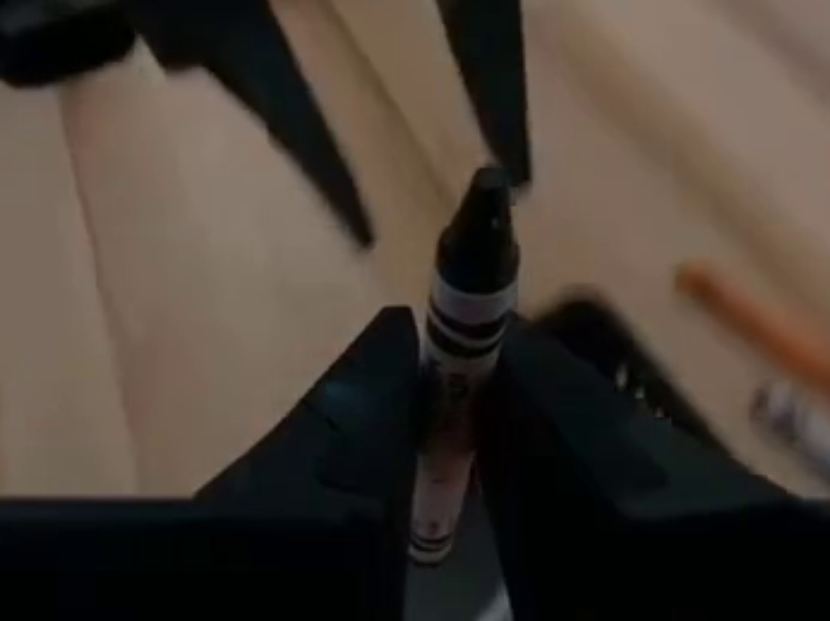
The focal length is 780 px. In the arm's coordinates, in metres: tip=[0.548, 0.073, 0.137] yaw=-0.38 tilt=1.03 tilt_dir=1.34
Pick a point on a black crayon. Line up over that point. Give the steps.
Black crayon: at (466, 322)
Where the gripper would land: (529, 561)
Offset right in the picture ≈ 0.006 m, after correcting for the viewing angle (in raw pixels, the point is left of the landing spot)
Offset up in the picture ≈ -0.012 m, after correcting for the viewing angle (in raw pixels, the point is above the landing spot)
Picture right, in the arm's axes = (cos(yaw), sin(yaw)) = (cos(-0.38), sin(-0.38)) = (0.929, -0.371)
Picture up, in the arm's axes = (-sin(yaw), cos(yaw)) = (0.371, 0.929)
Move = offset right · picture right + offset up · picture up = 0.006 · (0.929, -0.371) + (-0.012) · (0.371, 0.929) = (0.001, -0.013) m
New position = tip + move = (0.548, 0.073) + (0.001, -0.013) = (0.549, 0.060) m
Distance to move = √(0.001² + (-0.013)²) = 0.013 m
Lined up before moving (within 0.02 m)? 0.013 < 0.02, so yes
